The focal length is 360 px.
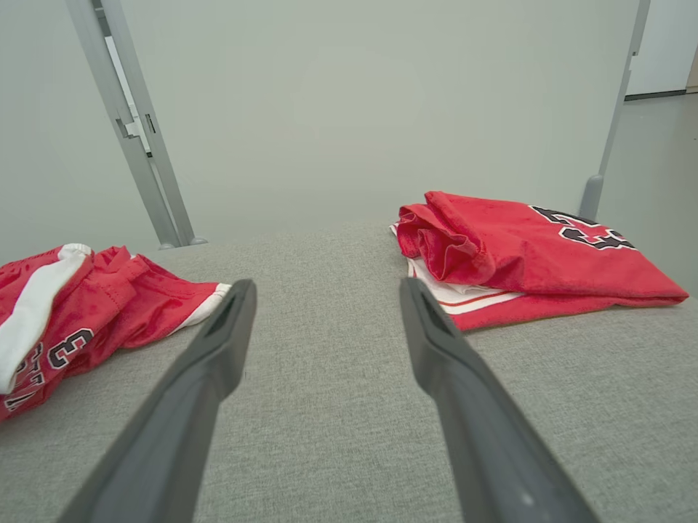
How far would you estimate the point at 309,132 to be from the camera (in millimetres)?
715

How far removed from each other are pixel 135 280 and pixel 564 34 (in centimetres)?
87.9

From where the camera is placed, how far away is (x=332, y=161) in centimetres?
75.4

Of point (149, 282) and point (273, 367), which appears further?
point (149, 282)

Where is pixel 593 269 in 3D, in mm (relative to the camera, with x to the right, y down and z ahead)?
(197, 7, 308)

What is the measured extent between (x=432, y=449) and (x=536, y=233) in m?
0.22

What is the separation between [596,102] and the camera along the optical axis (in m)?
0.81

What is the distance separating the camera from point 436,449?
0.673 ft

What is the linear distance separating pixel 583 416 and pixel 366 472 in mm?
131

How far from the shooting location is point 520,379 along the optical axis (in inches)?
9.59

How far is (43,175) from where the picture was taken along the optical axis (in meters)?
0.64

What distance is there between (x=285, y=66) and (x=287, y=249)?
1.369ft

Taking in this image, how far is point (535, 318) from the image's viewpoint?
0.29m

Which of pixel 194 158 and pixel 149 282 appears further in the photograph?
pixel 194 158

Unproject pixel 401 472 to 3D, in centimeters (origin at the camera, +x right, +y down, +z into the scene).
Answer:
(2.8, 11.3, 19.5)

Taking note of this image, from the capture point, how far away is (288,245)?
428mm

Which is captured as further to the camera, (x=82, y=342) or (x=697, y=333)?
(x=697, y=333)

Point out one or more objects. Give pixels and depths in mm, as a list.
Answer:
- printed number [68, 349]: 229 mm
